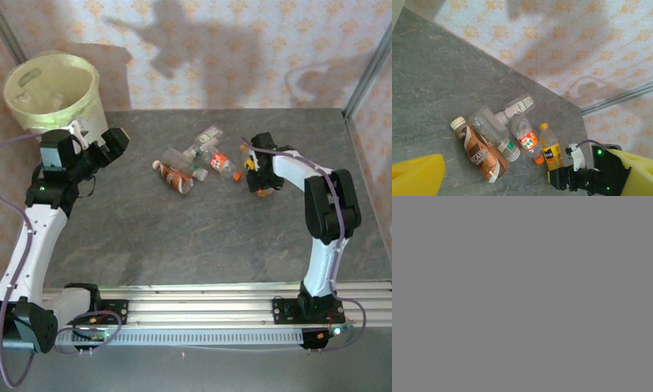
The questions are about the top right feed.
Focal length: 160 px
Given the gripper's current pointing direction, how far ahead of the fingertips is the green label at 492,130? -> 9.8 in
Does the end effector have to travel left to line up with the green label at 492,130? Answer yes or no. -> Yes
